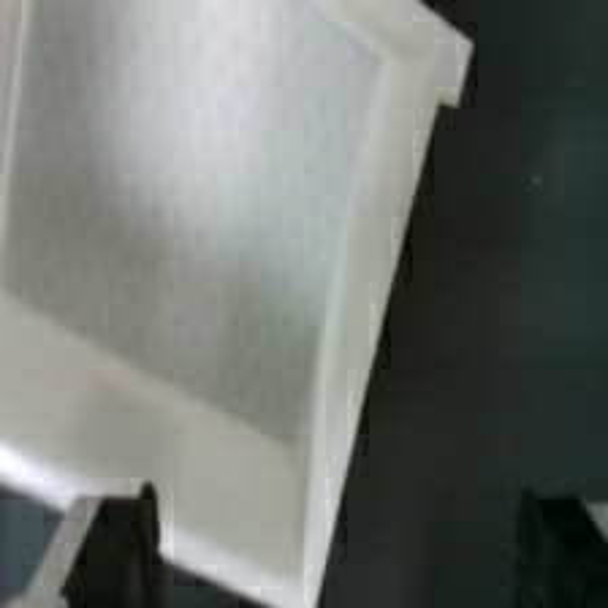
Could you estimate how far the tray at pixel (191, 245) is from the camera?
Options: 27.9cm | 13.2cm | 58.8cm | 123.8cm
13.2cm
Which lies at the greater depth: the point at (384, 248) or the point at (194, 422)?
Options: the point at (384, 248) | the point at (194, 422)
the point at (194, 422)
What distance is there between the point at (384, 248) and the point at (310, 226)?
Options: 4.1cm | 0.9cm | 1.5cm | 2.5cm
4.1cm
